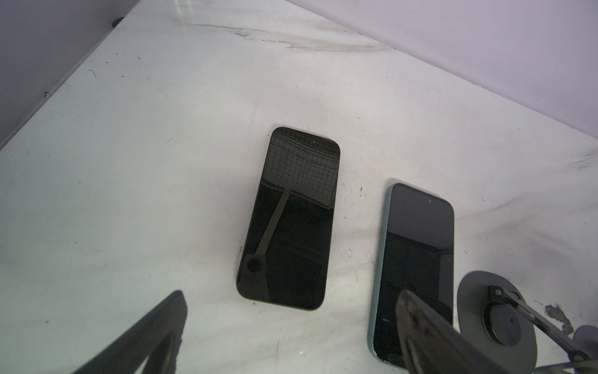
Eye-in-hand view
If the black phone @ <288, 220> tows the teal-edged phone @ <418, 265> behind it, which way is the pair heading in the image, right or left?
left
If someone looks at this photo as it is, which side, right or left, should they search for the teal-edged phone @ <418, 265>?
right
